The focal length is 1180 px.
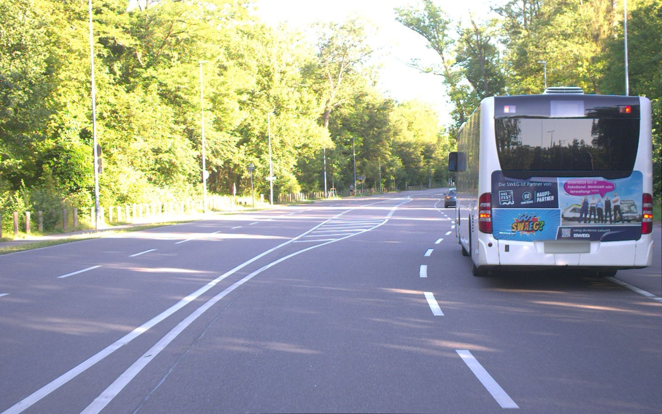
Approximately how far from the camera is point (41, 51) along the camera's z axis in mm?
39233

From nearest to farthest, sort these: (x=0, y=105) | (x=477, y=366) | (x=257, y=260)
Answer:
(x=477, y=366) → (x=257, y=260) → (x=0, y=105)

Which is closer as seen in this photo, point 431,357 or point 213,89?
point 431,357

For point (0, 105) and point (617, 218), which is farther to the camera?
point (0, 105)

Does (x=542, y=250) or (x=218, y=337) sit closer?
(x=218, y=337)

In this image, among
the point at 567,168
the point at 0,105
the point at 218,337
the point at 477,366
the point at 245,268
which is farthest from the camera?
the point at 0,105

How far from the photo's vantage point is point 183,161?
77.4 meters

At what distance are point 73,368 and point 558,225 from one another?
8344 mm

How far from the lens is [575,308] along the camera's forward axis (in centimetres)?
1533

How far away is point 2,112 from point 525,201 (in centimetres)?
2645

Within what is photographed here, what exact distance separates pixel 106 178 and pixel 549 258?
40955 millimetres

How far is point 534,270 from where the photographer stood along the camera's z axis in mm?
16428

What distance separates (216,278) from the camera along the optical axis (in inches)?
787

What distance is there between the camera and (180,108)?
77003 mm

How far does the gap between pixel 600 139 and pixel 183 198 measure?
57.7m

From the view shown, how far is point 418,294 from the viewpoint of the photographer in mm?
17363

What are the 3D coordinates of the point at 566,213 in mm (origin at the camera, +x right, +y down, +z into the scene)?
(3302, 145, 16406)

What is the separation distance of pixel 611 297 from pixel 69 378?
9.57 metres

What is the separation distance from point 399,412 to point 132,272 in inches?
546

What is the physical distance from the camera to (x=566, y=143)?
1634 cm

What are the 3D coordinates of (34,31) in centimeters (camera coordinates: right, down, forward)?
(-961, -556, 3858)

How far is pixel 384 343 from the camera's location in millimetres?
11896

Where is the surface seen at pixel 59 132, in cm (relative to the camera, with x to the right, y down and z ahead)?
(-1239, -323, 5436)
